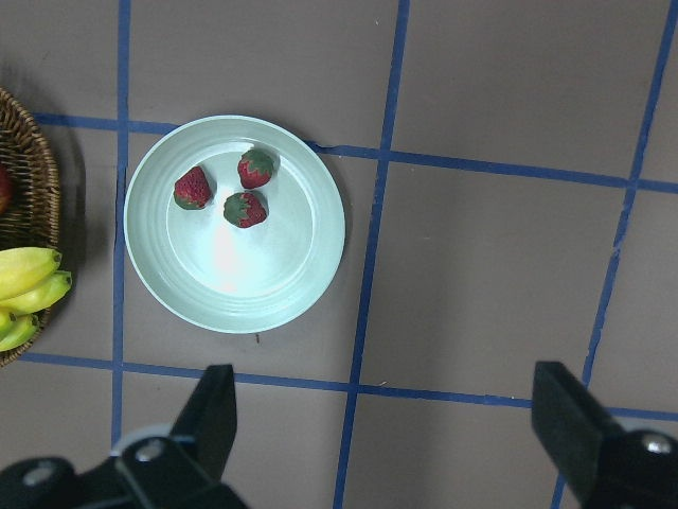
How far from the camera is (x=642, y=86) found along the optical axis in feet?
1.485

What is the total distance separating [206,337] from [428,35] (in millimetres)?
354

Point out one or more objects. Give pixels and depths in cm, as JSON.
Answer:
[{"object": "plate", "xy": [274, 293], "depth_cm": 47.7}]

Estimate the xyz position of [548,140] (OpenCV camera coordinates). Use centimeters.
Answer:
(18.7, -10.5, 46.1)

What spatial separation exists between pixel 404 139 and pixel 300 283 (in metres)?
0.166

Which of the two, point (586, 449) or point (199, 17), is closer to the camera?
point (586, 449)

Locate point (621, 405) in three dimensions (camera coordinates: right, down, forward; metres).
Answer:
(0.290, 0.162, 0.523)

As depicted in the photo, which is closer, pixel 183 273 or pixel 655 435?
pixel 655 435

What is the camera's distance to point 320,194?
455mm

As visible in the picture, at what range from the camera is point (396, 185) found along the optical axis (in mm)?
467

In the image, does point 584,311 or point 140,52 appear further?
point 584,311

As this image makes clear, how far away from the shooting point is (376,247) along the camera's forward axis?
480mm

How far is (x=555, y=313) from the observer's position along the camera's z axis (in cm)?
49.8

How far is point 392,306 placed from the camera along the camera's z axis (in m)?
0.493

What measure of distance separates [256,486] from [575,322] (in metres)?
0.377

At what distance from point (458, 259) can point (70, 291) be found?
37.9 centimetres

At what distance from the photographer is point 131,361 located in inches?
19.61

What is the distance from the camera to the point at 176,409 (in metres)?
0.511
